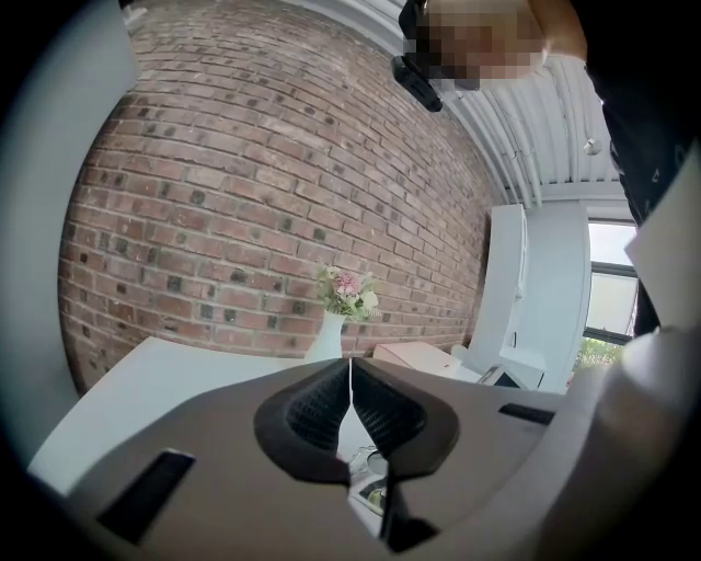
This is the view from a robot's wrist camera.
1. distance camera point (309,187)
Around 18.8in.
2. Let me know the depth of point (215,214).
Around 14.2in.
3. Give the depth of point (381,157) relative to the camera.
Around 23.6in.
